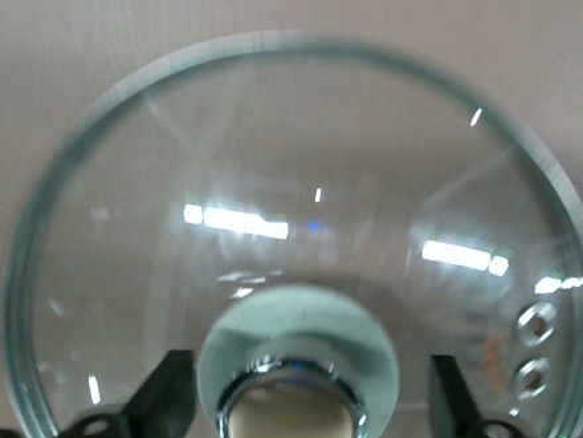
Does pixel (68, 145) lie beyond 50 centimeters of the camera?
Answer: No.
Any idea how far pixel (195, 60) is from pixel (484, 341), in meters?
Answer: 0.157 meters.
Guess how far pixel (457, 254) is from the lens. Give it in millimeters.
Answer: 196 millimeters.
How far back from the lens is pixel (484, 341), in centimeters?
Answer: 20.2 centimeters.
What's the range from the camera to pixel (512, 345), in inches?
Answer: 7.9 inches.
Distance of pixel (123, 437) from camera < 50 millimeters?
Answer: No.
